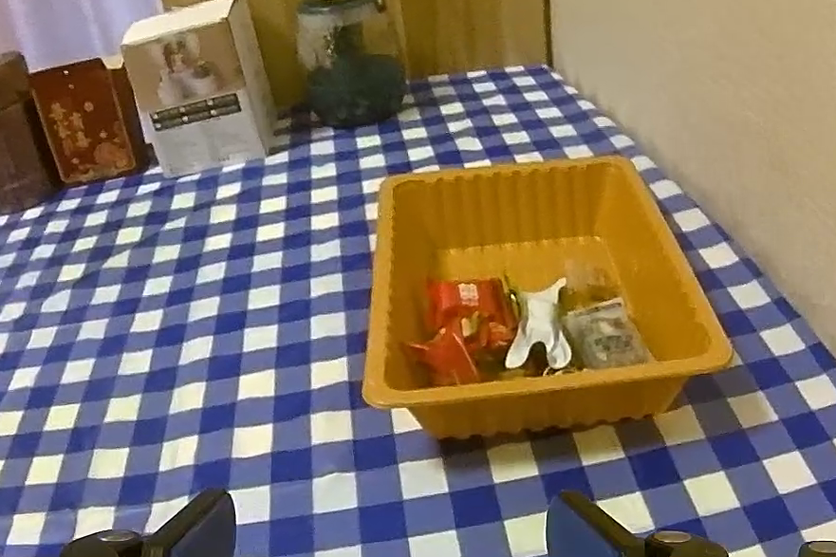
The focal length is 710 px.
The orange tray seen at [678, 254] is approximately 21.5 cm in width.
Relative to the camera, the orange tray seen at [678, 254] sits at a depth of 45.5 cm.
